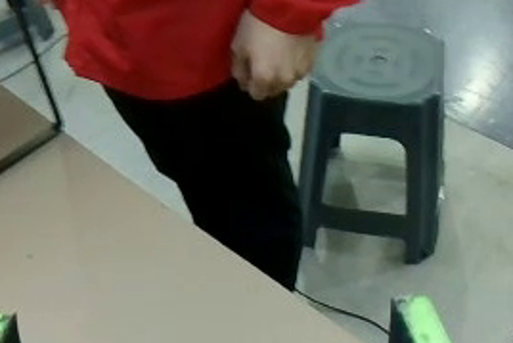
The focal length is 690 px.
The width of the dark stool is 0.28m.
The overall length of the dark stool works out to 0.45m.
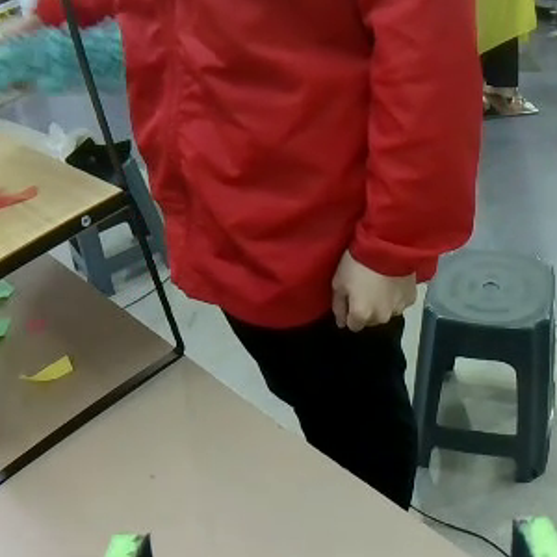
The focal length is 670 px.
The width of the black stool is 0.28m.
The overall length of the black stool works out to 0.44m.
